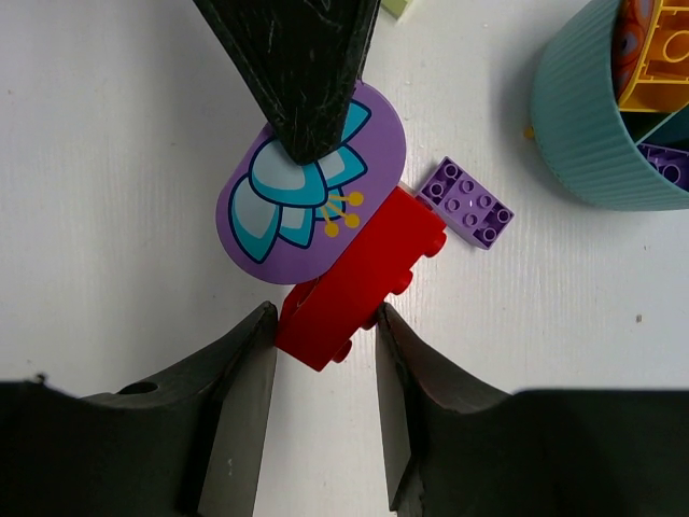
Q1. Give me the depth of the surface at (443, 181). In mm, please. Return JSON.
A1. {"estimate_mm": 290}

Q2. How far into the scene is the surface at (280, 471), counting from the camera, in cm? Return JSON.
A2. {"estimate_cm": 29.5}

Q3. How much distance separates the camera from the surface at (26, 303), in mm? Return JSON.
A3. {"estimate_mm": 268}

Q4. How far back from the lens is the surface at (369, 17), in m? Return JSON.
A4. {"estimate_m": 0.094}

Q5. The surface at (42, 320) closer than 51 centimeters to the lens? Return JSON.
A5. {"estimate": true}

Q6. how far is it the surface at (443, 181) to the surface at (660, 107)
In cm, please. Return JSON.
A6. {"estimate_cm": 12.4}

